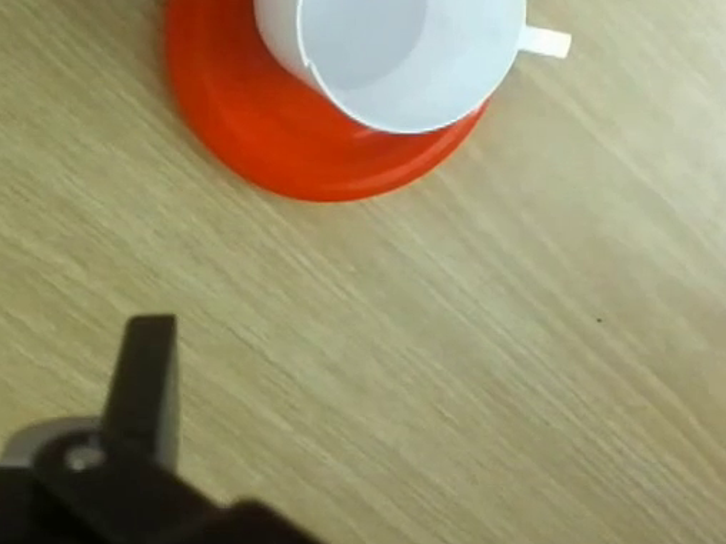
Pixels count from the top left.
> Report the depth difference of the spot at pixel <186, 169> with respect to the spot at pixel <9, 503>.
(A) 42.1 cm
(B) 61.4 cm
(C) 28.9 cm
(C) 28.9 cm
> Is the gap between the camera and the spot at pixel <383, 187> smaller than 74 cm?
(A) Yes
(B) No
(A) Yes
> Which is farther out, the spot at pixel <488, 80> or the spot at pixel <363, 343>?
(A) the spot at pixel <488, 80>
(B) the spot at pixel <363, 343>
(B) the spot at pixel <363, 343>
> What's the camera's distance to the spot at pixel <595, 90>?
(A) 169.5 cm
(B) 86.7 cm
(C) 44.4 cm
(C) 44.4 cm
> How far back from the lens is the spot at pixel <583, 160>?
(A) 272.7 cm
(B) 45.3 cm
(C) 149.9 cm
(D) 82.4 cm
(B) 45.3 cm
> Measure the spot at pixel <363, 343> to the spot at pixel <488, 80>, straight line.
(A) 33.6 cm
(B) 15.3 cm
(C) 7.0 cm
(B) 15.3 cm
